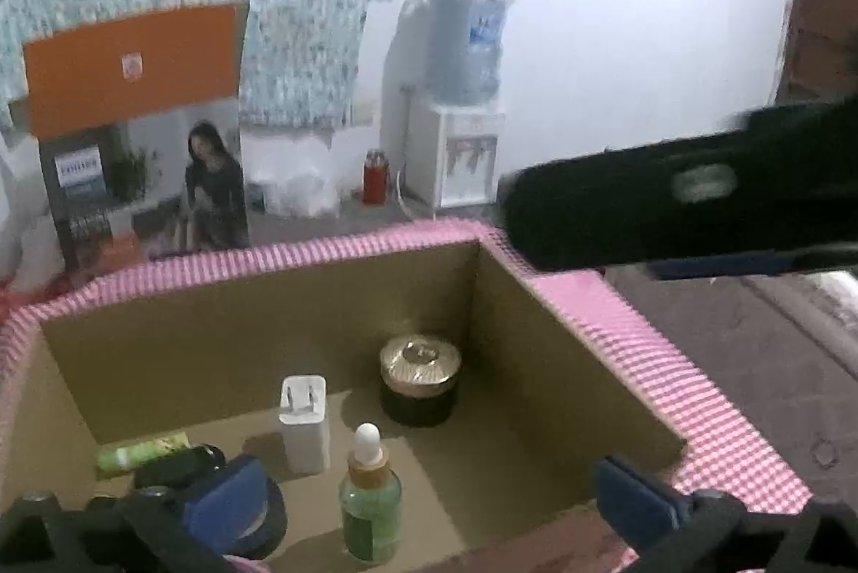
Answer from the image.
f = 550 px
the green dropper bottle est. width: 0.033 m
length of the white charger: 0.068 m
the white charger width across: 0.029 m
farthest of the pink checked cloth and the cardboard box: the pink checked cloth
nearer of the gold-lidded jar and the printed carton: the gold-lidded jar
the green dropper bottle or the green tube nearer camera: the green dropper bottle
